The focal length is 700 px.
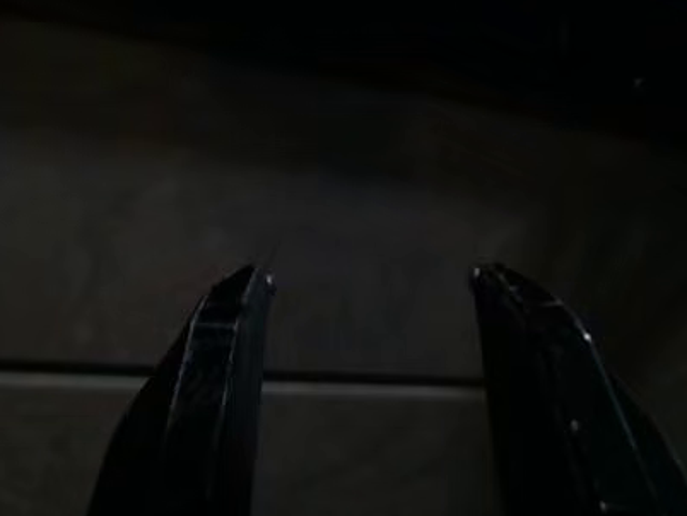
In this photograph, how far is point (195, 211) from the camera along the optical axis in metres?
0.27

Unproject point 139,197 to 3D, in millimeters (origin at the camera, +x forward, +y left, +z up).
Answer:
(259, 77, 23)

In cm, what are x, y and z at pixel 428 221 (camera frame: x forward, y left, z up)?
(29.7, -3.5, 1.6)

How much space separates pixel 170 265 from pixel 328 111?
3.86 inches

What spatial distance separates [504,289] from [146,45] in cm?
15.9

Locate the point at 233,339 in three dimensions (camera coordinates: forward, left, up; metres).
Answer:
(0.086, 0.014, -0.010)

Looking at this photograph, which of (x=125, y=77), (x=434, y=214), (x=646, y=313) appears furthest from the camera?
(x=646, y=313)

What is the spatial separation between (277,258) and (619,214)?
156 millimetres

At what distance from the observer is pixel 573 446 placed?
0.07m

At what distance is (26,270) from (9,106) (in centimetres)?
8.1

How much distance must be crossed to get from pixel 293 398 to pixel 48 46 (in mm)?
229

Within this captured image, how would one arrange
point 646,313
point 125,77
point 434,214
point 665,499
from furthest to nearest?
point 646,313 > point 434,214 > point 125,77 > point 665,499

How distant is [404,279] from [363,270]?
0.072ft

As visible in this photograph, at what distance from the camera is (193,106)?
233mm

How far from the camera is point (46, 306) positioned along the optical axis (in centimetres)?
29.3

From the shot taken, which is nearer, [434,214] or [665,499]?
[665,499]

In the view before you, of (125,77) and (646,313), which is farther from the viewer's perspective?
(646,313)

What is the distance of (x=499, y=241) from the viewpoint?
1.038ft

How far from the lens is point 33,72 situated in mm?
212

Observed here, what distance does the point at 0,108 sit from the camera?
0.720ft

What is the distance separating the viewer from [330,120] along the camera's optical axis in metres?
0.25

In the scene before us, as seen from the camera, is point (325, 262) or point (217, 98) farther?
point (325, 262)

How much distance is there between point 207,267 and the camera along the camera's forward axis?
0.967 ft
